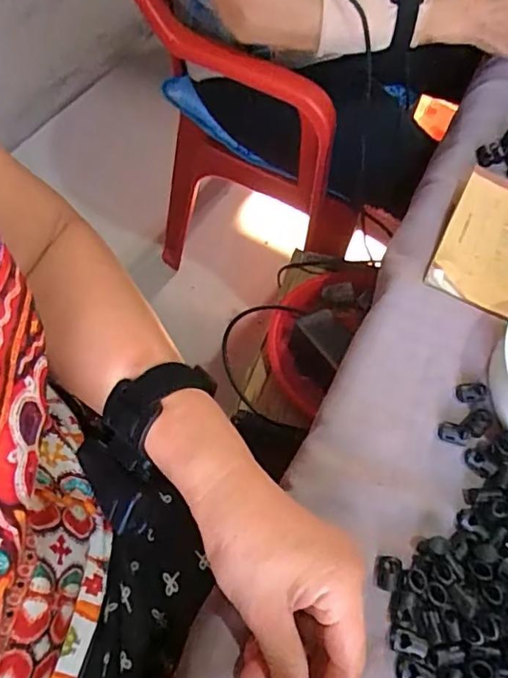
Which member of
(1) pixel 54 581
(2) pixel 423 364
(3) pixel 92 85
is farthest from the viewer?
(3) pixel 92 85

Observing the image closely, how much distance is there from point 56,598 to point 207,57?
1.913 feet

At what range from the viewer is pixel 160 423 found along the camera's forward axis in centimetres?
30.1

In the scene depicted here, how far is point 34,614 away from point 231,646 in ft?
0.37

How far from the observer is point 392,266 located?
47.3cm

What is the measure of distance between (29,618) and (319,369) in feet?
1.35

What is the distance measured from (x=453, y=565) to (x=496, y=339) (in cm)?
17.8

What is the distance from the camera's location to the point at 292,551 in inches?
10.54

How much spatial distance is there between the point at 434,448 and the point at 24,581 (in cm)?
26.7

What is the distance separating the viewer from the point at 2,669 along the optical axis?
0.28 m

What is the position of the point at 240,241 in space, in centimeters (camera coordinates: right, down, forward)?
(-2.9, -20.5, 114.0)

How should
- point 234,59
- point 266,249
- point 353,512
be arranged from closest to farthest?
point 353,512, point 234,59, point 266,249

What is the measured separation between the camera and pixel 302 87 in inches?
23.69

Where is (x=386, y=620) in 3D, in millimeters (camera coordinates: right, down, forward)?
(79, 168, 318)

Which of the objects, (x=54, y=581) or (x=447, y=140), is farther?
(x=447, y=140)

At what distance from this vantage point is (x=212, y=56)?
63.2 cm

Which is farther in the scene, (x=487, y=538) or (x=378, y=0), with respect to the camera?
(x=378, y=0)

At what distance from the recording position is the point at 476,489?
355 millimetres

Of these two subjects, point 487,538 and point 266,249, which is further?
point 266,249

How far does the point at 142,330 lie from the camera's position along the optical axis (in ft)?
1.08

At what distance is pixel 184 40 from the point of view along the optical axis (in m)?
0.64

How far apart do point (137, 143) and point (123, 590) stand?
1.18 metres

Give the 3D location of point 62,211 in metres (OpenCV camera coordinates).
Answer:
(-0.123, -0.082, 0.349)
